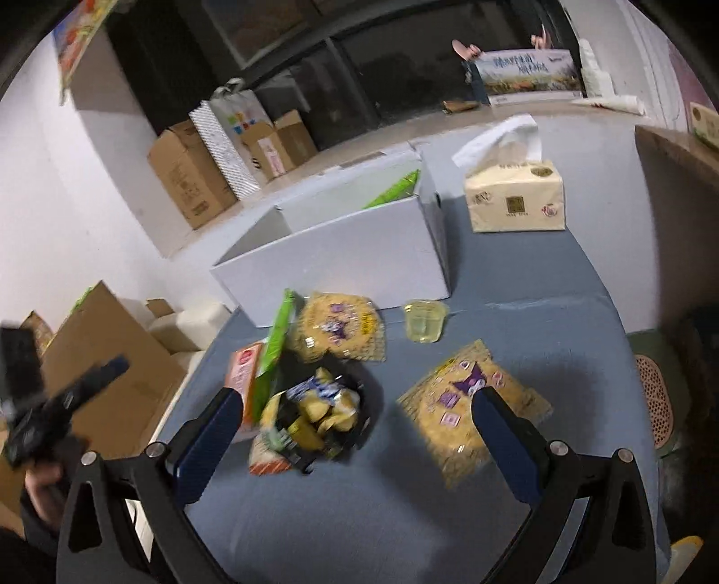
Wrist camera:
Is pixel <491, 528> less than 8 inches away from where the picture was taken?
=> Yes.
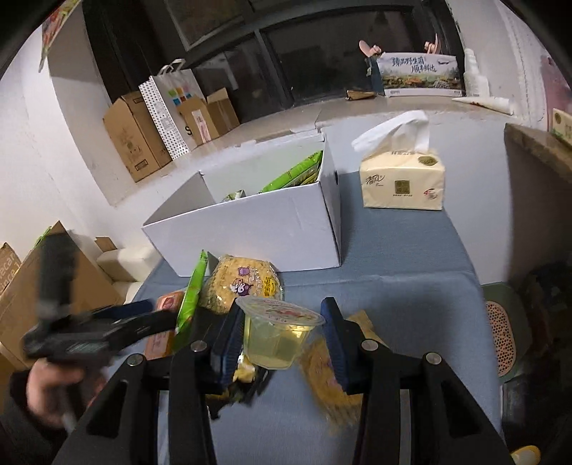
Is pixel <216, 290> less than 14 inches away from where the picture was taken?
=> Yes.
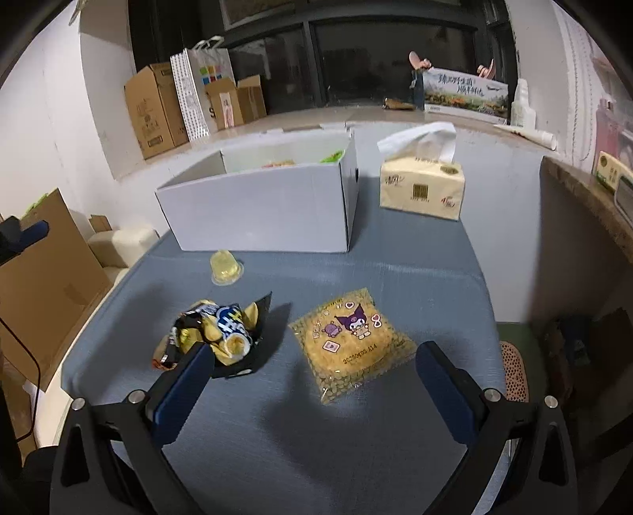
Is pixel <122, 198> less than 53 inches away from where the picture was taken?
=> Yes.
